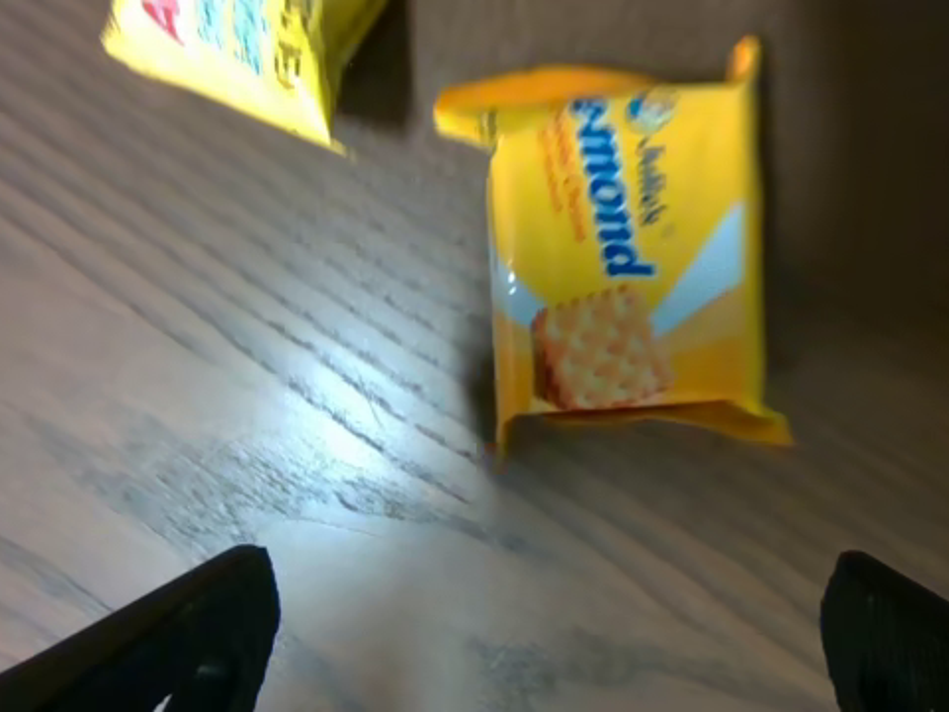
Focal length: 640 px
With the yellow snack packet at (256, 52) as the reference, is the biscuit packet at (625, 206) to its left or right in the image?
right
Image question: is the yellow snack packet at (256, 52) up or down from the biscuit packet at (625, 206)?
up
